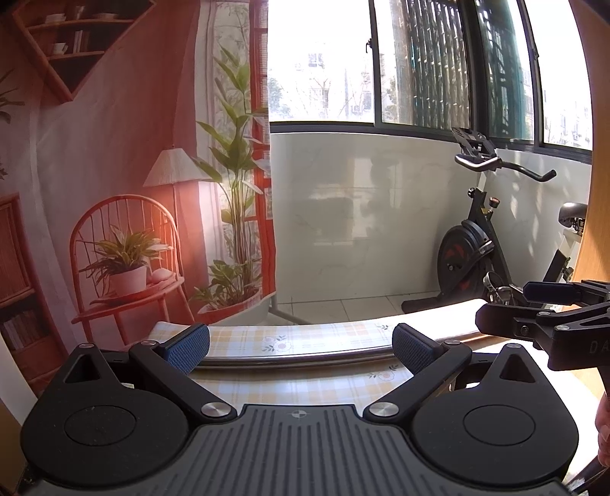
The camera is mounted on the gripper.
Q1. What is the distance between point 522,205 and point 80,166, measured point to point?
(A) 89 cm
(B) 187 cm
A1. B

Q2. What is the distance between point 321,218 and point 389,334, measured point to point?
(A) 100 cm
(B) 150 cm
(C) 333 cm
(D) 223 cm
A2. A

Q3. What is the distance between point 266,398 and point 252,196, measured point to point?
(A) 91 cm
(B) 55 cm
(C) 20 cm
(D) 34 cm
A3. A

Q4. Depth difference? point 252,196 vs. point 132,282.
(A) 35 cm
(B) 73 cm
A4. A

Q5. Is point 522,205 farther from the camera than point 266,398, or is it the other way around?
(A) point 266,398
(B) point 522,205
A5. B

Q6. If I'm looking through this camera, how far away is point 321,218?
(A) 81 cm
(B) 154 cm
A6. B

Q7. quick q: point 80,166 under 200 cm from the cam?
(A) Yes
(B) No
A7. A

